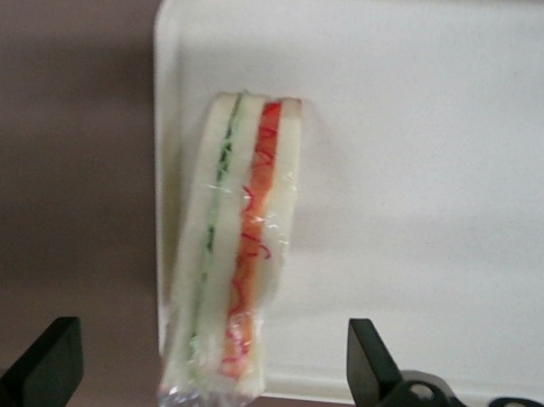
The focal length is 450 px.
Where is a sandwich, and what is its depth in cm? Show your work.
Pixel: (230, 265)
Endpoints: (178, 250), (280, 267)
Span in the image = sqrt((280 - 178)^2 + (267 - 250)^2) = 103 px
Real span: about 4.7 cm
Distance = focal length * real span / span in the image = 450 * 4.7 / 103 = 20.5 cm
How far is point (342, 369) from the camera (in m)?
0.314
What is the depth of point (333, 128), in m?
0.254
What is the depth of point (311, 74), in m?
0.244
